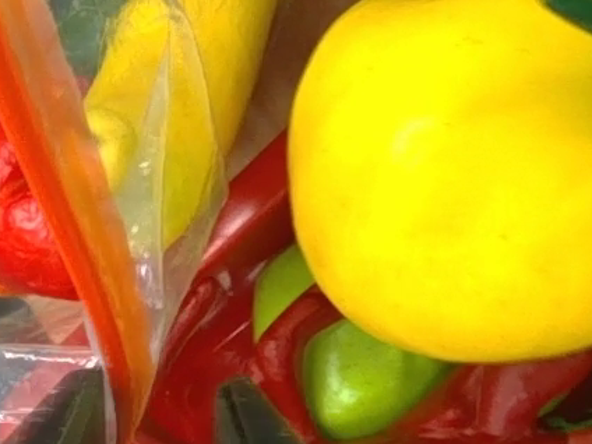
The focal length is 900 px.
Give the depth of the surface at (508, 404) relative to the camera. In m, please. Number only.
0.215

What's the camera's distance to the surface at (369, 282)? In m, please. Number only.
0.175

Say whether the surface at (541, 70) sits closer to the lens than the surface at (224, 267) does. True or false?
True.

What distance separates the surface at (539, 249) from the camera? In m, please. Number only.
0.162

which is nearer, the surface at (275, 73) or the surface at (190, 425)
surface at (190, 425)

Say how far the surface at (369, 282) is from the surface at (539, 249). In m, please. Number only.
0.031

